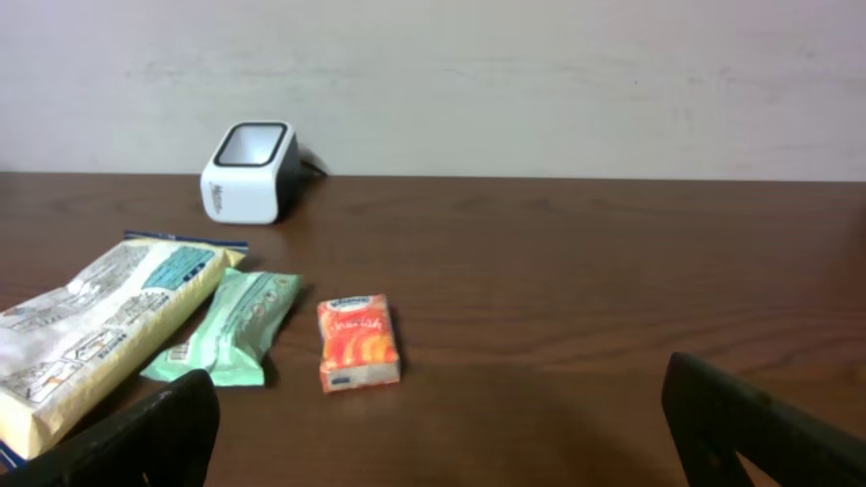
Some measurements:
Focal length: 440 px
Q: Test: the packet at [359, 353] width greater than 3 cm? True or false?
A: true
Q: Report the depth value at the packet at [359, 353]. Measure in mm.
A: 290 mm
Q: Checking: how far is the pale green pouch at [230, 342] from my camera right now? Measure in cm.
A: 29.2 cm
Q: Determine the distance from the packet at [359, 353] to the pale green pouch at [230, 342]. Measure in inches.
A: 3.4 in
